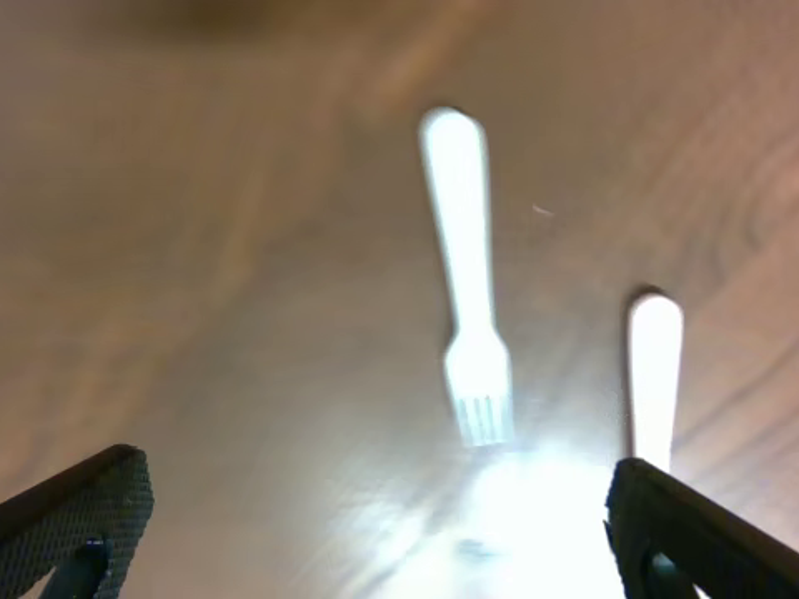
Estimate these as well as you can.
Question: What left-right shift would put the TCP in line with the white fork at pixel (466,283)? [mm] A rough figure will do. Answer in JSON. Use signs: + is right.
Answer: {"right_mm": 45}

Question: How far should the end effector advance along its axis to be level with the white fork at pixel (466,283)? [mm] A rough figure will do. Answer in JSON.
Answer: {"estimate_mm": 175}

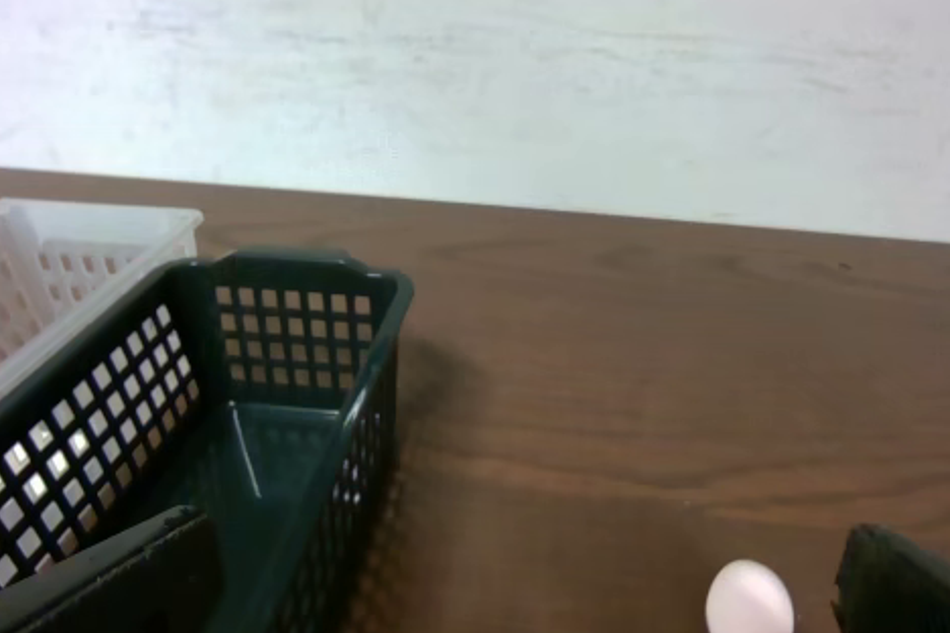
Question: What left-right shift would put the TCP in line with the green basket at pixel (185,471)? [mm] A rough figure will do. Answer in JSON. Count right as positive.
Answer: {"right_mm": -165}

Question: How far should the end effector advance along its axis to be level with the green basket at pixel (185,471)? [mm] A rough figure will do. Answer in JSON.
Answer: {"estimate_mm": 186}

